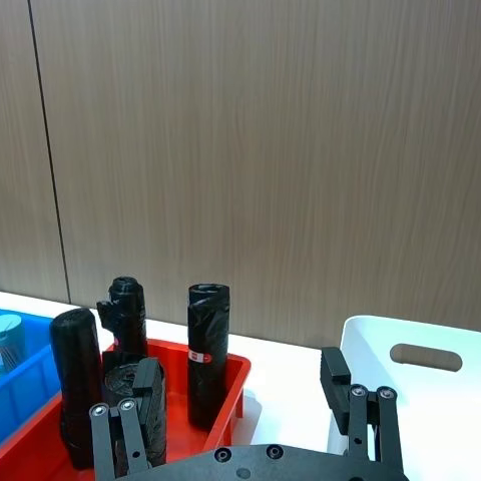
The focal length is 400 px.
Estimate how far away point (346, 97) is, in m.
0.496
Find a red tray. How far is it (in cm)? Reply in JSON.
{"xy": [31, 455], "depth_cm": 36.1}
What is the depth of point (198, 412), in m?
0.441
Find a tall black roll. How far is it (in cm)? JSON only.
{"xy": [207, 311], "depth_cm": 41.5}
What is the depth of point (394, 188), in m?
0.510
